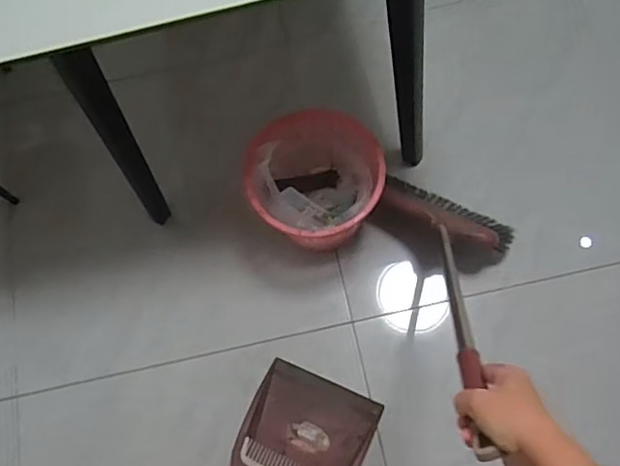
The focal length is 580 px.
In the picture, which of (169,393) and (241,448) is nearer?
(241,448)

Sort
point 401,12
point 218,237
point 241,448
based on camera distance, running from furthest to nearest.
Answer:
point 218,237
point 241,448
point 401,12

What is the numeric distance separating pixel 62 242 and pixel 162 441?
58.4cm

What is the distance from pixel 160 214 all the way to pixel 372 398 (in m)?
0.693

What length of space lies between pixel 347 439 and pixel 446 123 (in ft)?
2.845

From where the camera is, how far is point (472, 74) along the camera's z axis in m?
1.592

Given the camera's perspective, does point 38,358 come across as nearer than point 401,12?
No

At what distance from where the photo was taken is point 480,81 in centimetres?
159.0

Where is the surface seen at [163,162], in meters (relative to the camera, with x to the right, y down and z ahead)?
(-0.381, -0.184, 1.498)

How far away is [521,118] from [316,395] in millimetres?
919

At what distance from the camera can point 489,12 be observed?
5.466 feet

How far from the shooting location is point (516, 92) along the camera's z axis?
62.51 inches

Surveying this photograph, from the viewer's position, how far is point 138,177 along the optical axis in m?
1.296

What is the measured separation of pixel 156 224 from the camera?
59.73 inches

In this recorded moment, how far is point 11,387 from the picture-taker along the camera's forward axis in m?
1.407

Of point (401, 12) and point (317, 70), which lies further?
point (317, 70)

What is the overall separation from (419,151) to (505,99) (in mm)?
317

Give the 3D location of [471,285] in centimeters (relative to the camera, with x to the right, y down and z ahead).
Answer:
(40.3, 13.1, 144.2)

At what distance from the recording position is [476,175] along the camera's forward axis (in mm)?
1570

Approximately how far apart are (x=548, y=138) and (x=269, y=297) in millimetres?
858

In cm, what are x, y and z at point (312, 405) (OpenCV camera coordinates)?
(0.6, 39.7, 132.7)

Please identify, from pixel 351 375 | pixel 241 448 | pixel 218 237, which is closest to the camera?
pixel 241 448

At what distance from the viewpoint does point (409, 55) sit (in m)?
1.106
